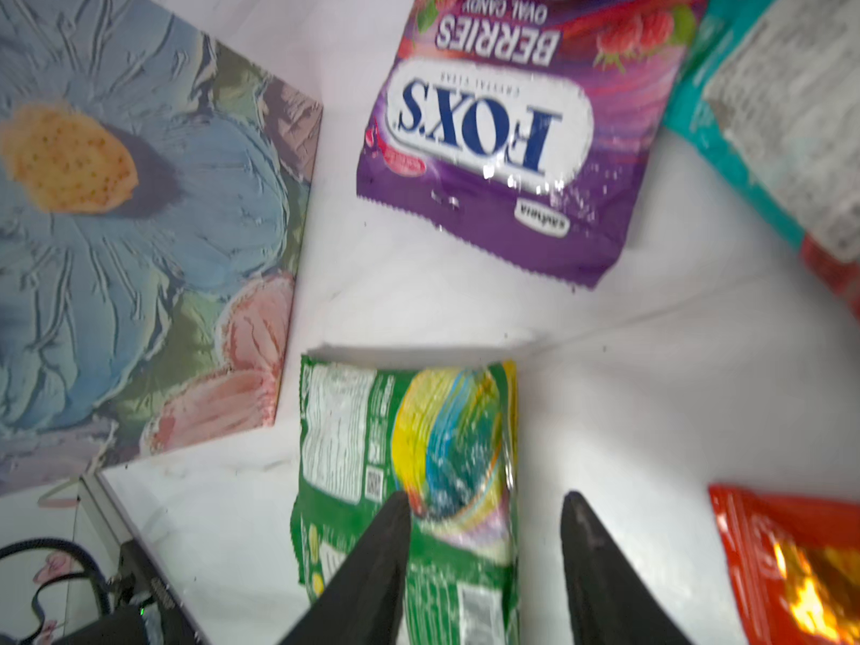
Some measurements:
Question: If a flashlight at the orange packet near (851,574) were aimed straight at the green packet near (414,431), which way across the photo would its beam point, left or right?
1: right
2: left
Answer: 2

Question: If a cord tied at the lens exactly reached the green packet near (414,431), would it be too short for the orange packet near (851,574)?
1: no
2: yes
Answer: 1

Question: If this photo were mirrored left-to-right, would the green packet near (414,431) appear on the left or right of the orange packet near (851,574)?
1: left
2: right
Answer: 2

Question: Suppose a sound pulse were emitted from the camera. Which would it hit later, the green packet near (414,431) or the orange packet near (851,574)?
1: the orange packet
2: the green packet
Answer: 2

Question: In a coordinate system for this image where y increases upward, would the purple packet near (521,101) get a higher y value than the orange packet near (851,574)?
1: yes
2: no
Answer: 1

